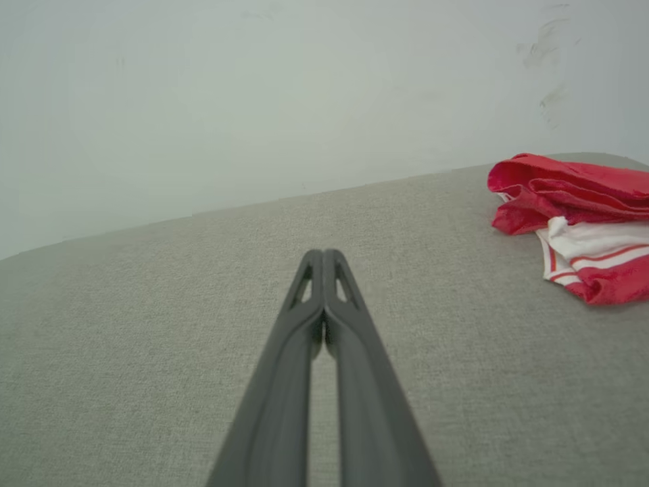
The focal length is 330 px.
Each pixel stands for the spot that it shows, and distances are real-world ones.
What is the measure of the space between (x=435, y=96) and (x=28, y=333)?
68.0 centimetres

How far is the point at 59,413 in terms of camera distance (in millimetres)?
245

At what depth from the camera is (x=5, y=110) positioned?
0.67 metres

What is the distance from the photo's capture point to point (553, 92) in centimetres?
57.2

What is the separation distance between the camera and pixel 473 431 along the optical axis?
17.9 centimetres

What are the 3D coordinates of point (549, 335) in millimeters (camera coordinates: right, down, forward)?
(146, 60, 213)

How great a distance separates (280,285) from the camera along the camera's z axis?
1.012 ft

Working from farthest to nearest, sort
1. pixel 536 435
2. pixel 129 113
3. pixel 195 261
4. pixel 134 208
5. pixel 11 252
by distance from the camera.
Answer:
pixel 11 252
pixel 134 208
pixel 129 113
pixel 195 261
pixel 536 435

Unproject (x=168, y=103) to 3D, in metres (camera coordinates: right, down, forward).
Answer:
(-0.306, -0.274, 0.636)

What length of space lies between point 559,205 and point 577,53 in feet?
1.48

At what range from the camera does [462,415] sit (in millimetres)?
187

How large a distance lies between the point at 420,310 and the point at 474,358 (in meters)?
0.05

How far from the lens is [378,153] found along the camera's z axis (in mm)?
655

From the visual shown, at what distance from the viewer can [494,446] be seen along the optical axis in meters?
0.17

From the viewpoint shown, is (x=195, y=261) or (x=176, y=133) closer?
(x=195, y=261)

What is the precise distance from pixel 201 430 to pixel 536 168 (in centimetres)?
32.8

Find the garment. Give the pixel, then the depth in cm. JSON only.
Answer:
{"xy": [619, 223], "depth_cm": 25.3}

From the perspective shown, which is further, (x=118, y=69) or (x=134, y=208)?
(x=134, y=208)
